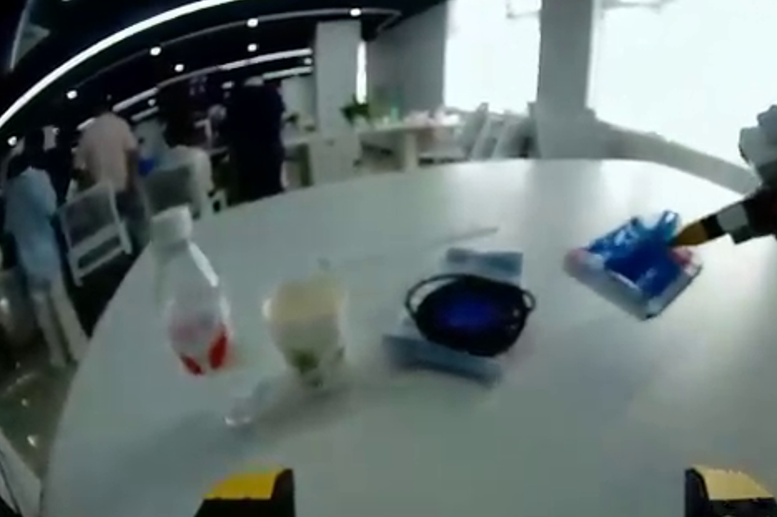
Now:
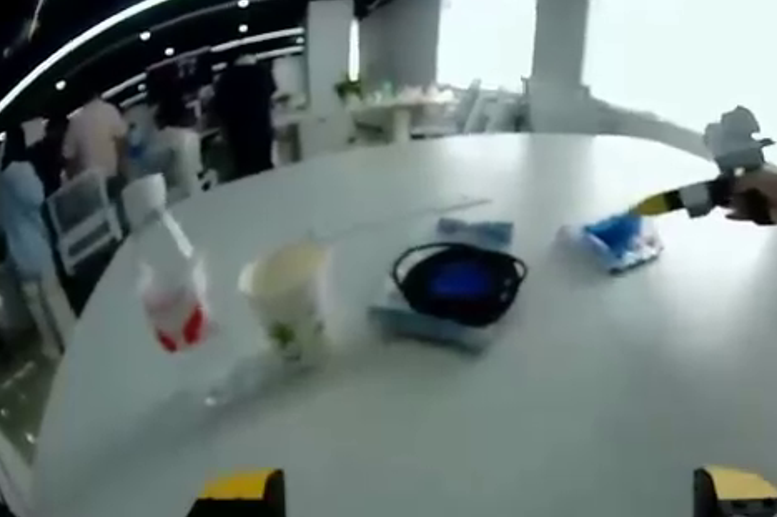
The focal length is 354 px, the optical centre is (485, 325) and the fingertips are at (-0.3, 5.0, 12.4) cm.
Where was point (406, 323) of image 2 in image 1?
[420, 352]
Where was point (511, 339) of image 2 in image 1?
[521, 367]
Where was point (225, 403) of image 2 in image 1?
[244, 423]
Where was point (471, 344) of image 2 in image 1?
[482, 373]
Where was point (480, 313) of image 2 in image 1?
[490, 343]
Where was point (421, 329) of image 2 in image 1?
[434, 358]
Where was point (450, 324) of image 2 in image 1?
[461, 354]
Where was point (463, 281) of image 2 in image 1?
[474, 313]
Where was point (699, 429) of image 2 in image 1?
[700, 448]
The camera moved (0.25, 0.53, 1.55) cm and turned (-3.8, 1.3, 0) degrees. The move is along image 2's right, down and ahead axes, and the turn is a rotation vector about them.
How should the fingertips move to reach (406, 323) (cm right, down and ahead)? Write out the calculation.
In image 1: (420, 352)
Lens distortion: small
Without the rotation = (420, 352) rotated by (3.8, -1.3, 0) degrees = (412, 329)
Disparity in x = 412 − 406 = 6 px, too small to triangulate
Depth ≈ 27.9 cm
Right of the camera = (x − centre x) × depth ÷ focal length = (406 − 485) × 27.9 ÷ 354 = -6.2 cm
Down from the camera = (y − centre y) × depth ÷ focal length = (323 − 325) × 27.9 ÷ 354 = -0.2 cm
From the fingertips = (right, down, depth) − fingertips = (-6.2, -0.2, 27.9) − (-0.3, 5.0, 12.4) = (-5.9, -5.2, 15.5) cm
Is that point where the fingertips would close? no
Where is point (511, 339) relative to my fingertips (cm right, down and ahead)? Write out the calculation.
In image 1: (521, 367)
Lens distortion: small
Without the rotation = (521, 367) rotated by (3.8, -1.3, 0) degrees = (513, 343)
Disparity in y = 343 − 339 = 4 px, too small to triangulate
Depth ≈ 29.3 cm
Right of the camera = (x − centre x) × depth ÷ focal length = (511 − 485) × 29.3 ÷ 354 = 2.2 cm
Down from the camera = (y − centre y) × depth ÷ focal length = (339 − 325) × 29.3 ÷ 354 = 1.2 cm
From the fingertips = (right, down, depth) − fingertips = (2.2, 1.2, 29.3) − (-0.3, 5.0, 12.4) = (2.5, -3.8, 16.9) cm
Is that point where the fingertips would close? no
